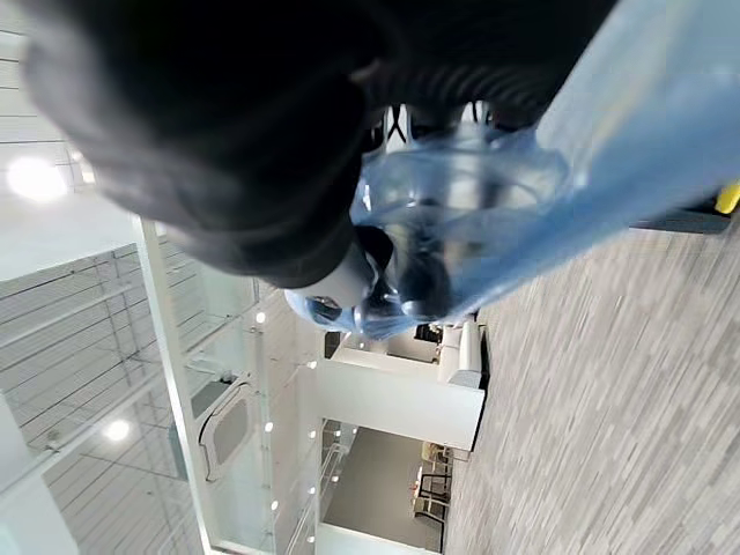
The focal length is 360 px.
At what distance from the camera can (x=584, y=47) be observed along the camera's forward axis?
0.062 metres

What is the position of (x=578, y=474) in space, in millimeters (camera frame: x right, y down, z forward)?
(1024, 821, 1656)

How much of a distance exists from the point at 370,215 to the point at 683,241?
5.142 ft

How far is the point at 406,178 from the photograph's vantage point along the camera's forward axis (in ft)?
0.444

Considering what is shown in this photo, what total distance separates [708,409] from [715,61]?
1344 millimetres

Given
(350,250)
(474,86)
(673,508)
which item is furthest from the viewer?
(673,508)

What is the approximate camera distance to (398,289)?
0.419ft

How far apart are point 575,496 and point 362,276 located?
6.737 ft

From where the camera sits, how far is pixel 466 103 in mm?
79

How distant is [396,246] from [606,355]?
1846 mm

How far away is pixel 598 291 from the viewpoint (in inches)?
69.95

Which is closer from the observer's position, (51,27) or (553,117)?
(51,27)

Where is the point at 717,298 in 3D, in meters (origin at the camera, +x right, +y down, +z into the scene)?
(1.056, 0.012, 1.045)

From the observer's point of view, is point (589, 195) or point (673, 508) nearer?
point (589, 195)

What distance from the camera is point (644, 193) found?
95mm

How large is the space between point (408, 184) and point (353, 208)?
0.075 feet

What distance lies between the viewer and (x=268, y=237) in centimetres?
6.6

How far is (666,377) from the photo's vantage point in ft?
3.931

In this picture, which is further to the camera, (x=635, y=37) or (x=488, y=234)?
(x=488, y=234)

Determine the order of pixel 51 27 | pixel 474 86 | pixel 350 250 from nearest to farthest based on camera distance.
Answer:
pixel 51 27, pixel 474 86, pixel 350 250

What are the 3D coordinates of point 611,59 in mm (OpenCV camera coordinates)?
(66, -60, 92)

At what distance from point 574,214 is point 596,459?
1868 millimetres

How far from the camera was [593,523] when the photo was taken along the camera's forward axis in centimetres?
145.6
